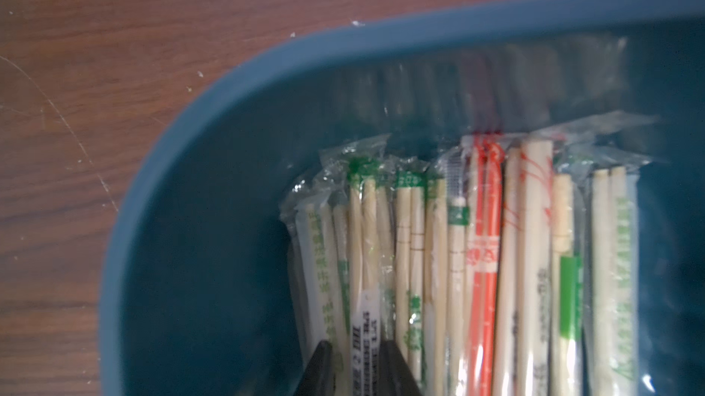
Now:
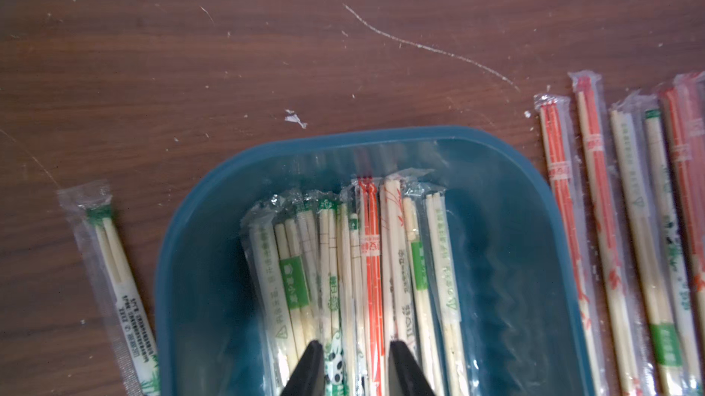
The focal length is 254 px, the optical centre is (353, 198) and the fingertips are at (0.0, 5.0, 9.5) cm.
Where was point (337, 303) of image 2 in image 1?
[420, 339]
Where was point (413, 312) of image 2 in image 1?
[549, 374]
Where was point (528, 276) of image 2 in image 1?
out of view
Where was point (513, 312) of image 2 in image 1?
out of view
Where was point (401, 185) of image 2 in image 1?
[555, 150]
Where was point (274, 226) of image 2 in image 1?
[332, 209]
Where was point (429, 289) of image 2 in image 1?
[582, 338]
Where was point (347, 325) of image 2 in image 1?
[435, 376]
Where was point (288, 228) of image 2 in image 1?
[350, 213]
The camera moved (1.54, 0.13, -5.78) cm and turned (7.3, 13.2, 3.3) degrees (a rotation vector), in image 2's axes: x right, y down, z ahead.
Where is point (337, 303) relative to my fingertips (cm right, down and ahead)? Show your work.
Same point in image 1: (420, 339)
Lens distortion: small
Corrected for the turn = (420, 339) rotated by (-7.3, -13.2, -3.3) degrees = (372, 375)
Disparity in y = 375 − 303 = 72 px
Pixels from centre = 375 − 198 = 177 px
Depth = (focal length × move down − pixels from centre × move ahead) / disparity = (254 × 0.13 − 177 × (-5.78)) / 72 = (33.02 − (-1023.06)) / 72 = 1056.08 / 72 = 14.7 cm
Right of the camera ≈ -0.9 cm
Down from the camera ≈ 5.6 cm
Offset = (right, down, depth) − fingertips = (-0.9, 5.6, 14.7) − (0.0, 5.0, 9.5) = (-0.9, 0.6, 5.2) cm
Is that point where the fingertips would close? no
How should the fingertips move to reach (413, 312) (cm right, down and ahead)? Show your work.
Same point in image 1: (549, 374)
Lens distortion: small
Corrected for the turn = (549, 374) rotated by (-7.3, -13.2, -3.3) degrees = (491, 386)
Disparity in x = 491 − 413 = 78 px
Pixels from centre = 491 − 353 = 138 px
Depth = (focal length × move right − pixels from centre × move ahead) / disparity = (254 × 1.54 − 138 × (-5.78)) / 78 = (391.16 − (-797.64)) / 78 = 1188.8 / 78 = 15.2 cm
Right of the camera ≈ 3.6 cm
Down from the camera ≈ 6.4 cm
Offset = (right, down, depth) − fingertips = (3.6, 6.4, 15.2) − (0.0, 5.0, 9.5) = (3.6, 1.4, 5.7) cm
Is that point where the fingertips would close? no
